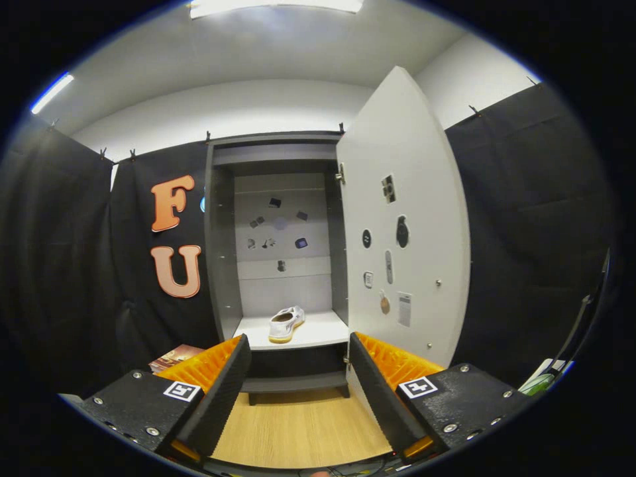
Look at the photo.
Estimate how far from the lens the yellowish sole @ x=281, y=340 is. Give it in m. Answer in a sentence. From where the picture was taken, the yellowish sole @ x=281, y=340 is about 0.488 m away.
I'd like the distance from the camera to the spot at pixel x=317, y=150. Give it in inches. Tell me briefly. The spot at pixel x=317, y=150 sits 21.7 in from the camera.
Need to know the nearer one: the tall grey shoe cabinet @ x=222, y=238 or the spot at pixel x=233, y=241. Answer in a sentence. Checking the tall grey shoe cabinet @ x=222, y=238 against the spot at pixel x=233, y=241, the one with less depth is the tall grey shoe cabinet @ x=222, y=238.
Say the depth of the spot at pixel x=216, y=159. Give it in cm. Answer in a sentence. From the viewpoint of this photo, the spot at pixel x=216, y=159 is 49.3 cm away.
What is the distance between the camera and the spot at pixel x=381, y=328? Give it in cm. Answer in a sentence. The range from the camera to the spot at pixel x=381, y=328 is 37.6 cm.
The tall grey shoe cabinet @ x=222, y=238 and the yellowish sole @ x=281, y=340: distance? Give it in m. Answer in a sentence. A straight line from the tall grey shoe cabinet @ x=222, y=238 to the yellowish sole @ x=281, y=340 would be 0.354 m long.
